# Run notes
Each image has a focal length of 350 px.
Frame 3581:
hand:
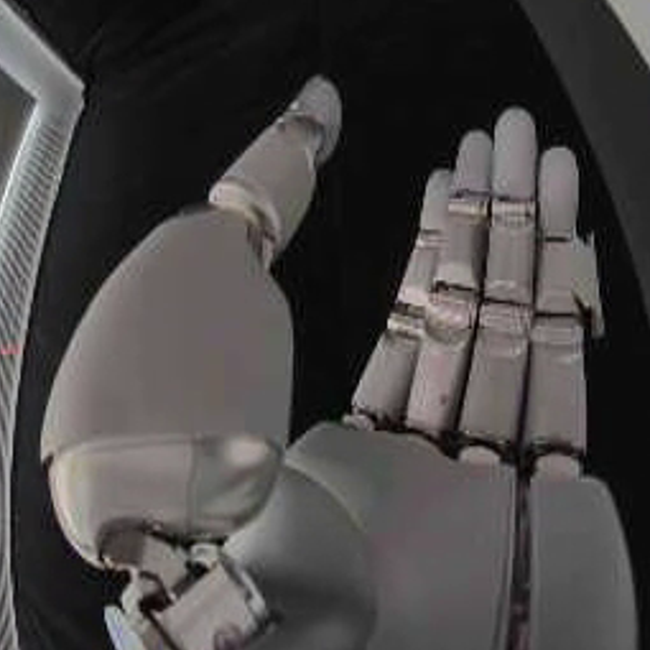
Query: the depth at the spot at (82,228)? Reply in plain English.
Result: From where the picture was taken, the spot at (82,228) is about 1101 mm away.
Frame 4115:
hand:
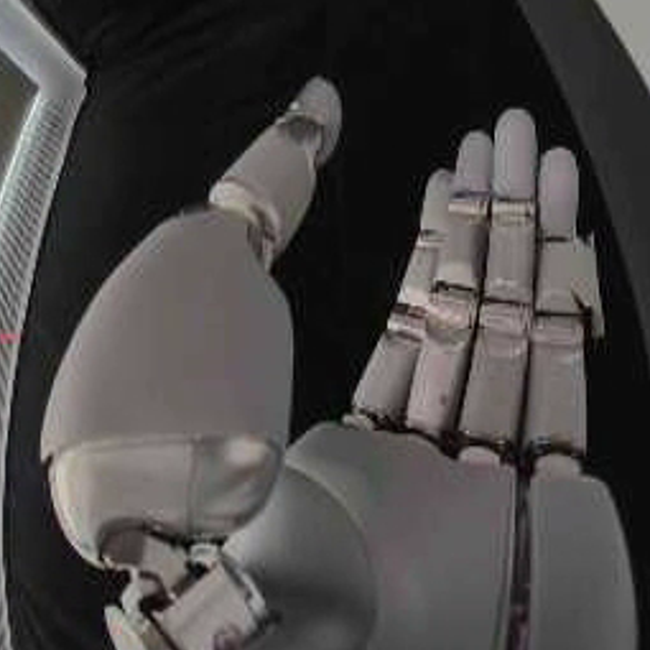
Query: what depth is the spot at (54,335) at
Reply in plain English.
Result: In this image, the depth of the spot at (54,335) is roughly 1083 mm.
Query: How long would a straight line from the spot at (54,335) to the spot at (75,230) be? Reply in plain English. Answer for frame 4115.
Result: The spot at (75,230) lies at a distance from the spot at (54,335) of about 323 mm.
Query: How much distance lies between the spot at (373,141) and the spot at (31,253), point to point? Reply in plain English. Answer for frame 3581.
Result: distance from the spot at (373,141) to the spot at (31,253) is roughly 1457 mm
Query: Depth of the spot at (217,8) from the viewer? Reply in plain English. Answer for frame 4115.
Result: The distance between the lens and the spot at (217,8) is 972 mm.
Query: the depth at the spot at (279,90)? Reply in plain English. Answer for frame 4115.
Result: The image puts the spot at (279,90) at a depth of 822 mm.
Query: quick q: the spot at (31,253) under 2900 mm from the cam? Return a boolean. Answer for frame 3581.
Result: True
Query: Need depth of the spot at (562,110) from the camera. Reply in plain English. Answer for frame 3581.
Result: The distance between the lens and the spot at (562,110) is 552 mm.
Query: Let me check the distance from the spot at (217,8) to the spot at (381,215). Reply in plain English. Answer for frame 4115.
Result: The actual distance between the spot at (217,8) and the spot at (381,215) is close to 900 mm.
